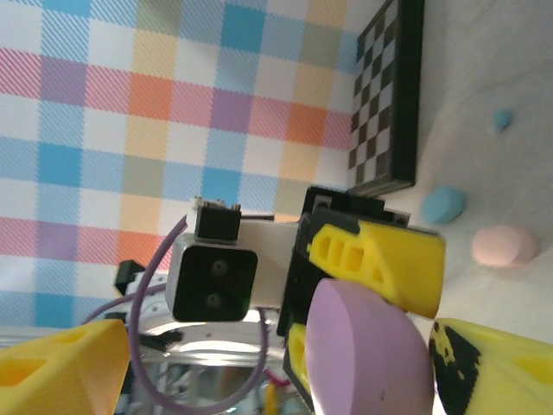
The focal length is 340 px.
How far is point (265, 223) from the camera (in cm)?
19.7
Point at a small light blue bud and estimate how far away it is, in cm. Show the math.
Location: (501, 118)
Opposite edges: (503, 109), (503, 130)
Size in pixels = 130 - 109 = 21 px
Actual size ≈ 2.4 cm
Depth = focal length · actual size / size in pixels = 340 · 2.4 / 21 = 38.9 cm
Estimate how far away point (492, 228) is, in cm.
34.8
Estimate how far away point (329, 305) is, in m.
0.11
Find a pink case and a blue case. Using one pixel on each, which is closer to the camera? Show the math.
Pink case: pixel (505, 245), depth ≈ 33.0 cm
Blue case: pixel (443, 205), depth ≈ 42.8 cm
Compare the depths: 33.0 < 42.8
Closer: pink case
